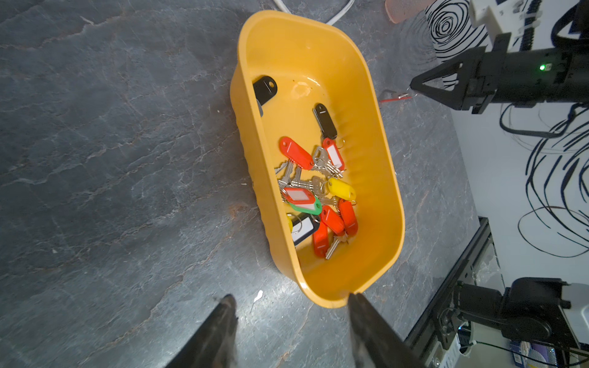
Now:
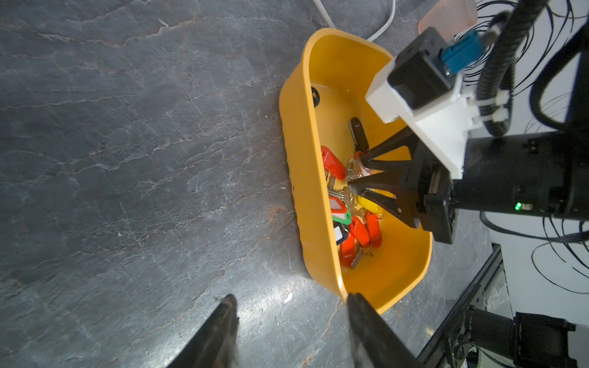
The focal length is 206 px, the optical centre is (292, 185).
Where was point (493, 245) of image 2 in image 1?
[480, 219]
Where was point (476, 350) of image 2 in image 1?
[468, 324]
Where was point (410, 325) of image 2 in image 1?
[396, 308]
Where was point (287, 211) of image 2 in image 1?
[250, 208]
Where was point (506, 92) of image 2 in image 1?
moved
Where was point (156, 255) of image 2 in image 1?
[101, 268]
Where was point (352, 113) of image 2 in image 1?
[316, 100]
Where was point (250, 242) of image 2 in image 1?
[210, 243]
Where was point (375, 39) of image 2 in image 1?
[337, 20]
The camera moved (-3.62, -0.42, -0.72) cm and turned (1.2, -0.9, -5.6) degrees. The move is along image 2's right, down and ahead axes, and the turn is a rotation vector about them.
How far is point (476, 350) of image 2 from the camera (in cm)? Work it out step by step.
In image 1: (468, 324)
Lens distortion: small, but non-square pixels can throw off triangulation
Depth by eye ≈ 39.7 cm
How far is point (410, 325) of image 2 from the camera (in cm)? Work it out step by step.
In image 1: (396, 308)
Lens distortion: small, but non-square pixels can throw off triangulation
Depth by eye ≈ 32.0 cm
